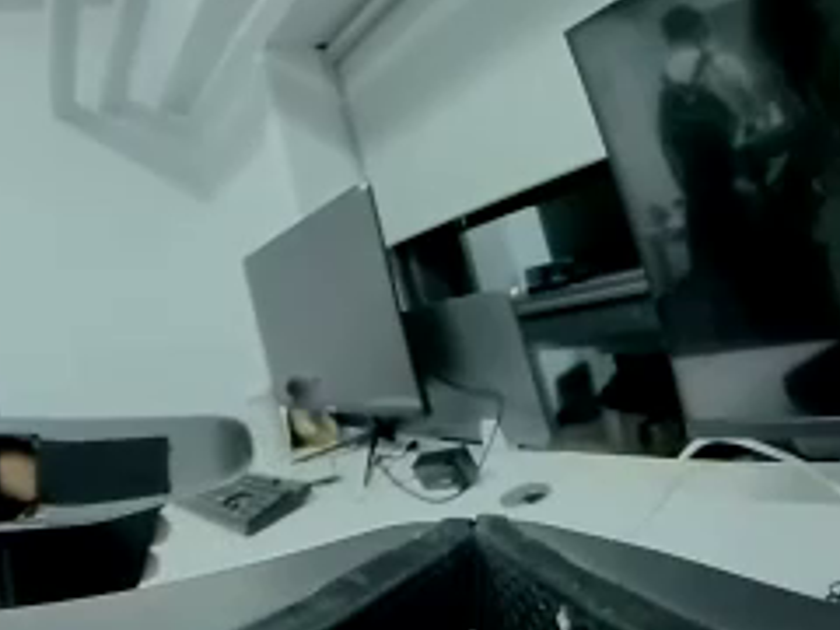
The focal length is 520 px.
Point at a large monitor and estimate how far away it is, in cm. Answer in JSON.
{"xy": [327, 309], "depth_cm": 91.0}
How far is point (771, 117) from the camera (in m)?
0.32
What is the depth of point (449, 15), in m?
1.08
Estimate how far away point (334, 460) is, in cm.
99.4
